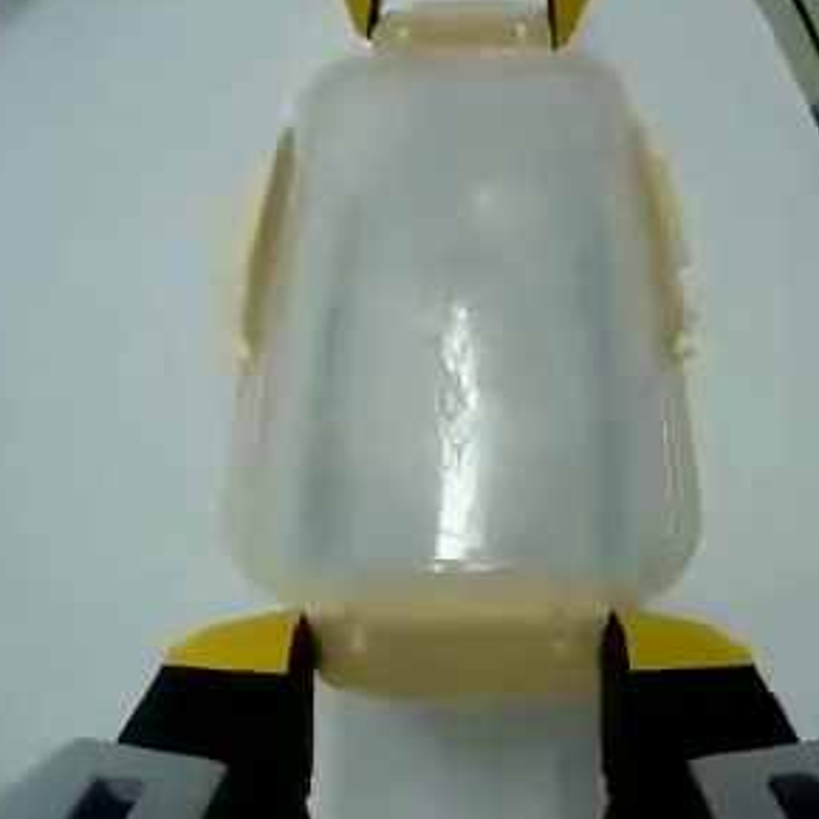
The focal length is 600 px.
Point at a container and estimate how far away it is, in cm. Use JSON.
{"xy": [461, 484], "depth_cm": 17.8}
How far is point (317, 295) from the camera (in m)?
0.20
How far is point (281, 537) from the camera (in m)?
0.17
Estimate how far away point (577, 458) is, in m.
0.18
